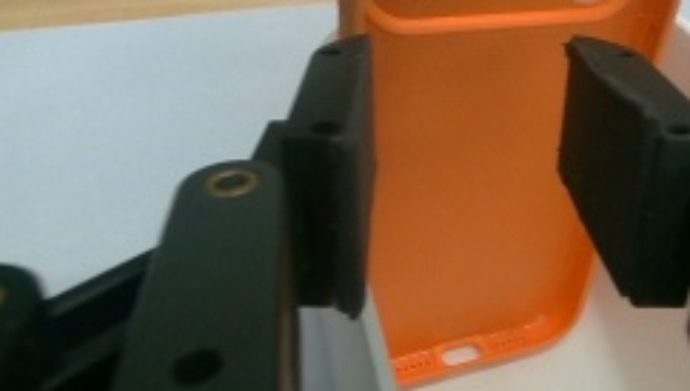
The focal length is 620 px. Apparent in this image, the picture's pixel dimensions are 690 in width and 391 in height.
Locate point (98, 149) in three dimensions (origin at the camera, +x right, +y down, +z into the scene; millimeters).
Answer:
(-79, -15, 212)

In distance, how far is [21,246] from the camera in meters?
0.20

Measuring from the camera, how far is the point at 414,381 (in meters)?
0.19

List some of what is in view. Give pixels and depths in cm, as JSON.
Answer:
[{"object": "phone case", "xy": [497, 144], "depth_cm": 14.5}]

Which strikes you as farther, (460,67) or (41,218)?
(41,218)

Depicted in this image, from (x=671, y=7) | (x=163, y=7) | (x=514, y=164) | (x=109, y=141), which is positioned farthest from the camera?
(x=163, y=7)

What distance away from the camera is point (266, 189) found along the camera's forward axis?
0.08 metres

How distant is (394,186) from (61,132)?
4.87 inches

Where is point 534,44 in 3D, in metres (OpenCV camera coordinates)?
(0.042, -0.033, 0.130)

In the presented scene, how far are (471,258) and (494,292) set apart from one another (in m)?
0.02

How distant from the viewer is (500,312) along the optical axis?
7.36 inches

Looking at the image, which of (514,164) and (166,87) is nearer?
(514,164)

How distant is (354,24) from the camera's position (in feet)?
0.36

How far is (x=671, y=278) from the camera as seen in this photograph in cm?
8.5

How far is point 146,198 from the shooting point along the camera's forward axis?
207mm

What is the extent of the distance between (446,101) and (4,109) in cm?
15.5

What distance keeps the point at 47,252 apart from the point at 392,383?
13.8cm

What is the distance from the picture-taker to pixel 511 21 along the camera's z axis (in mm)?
127
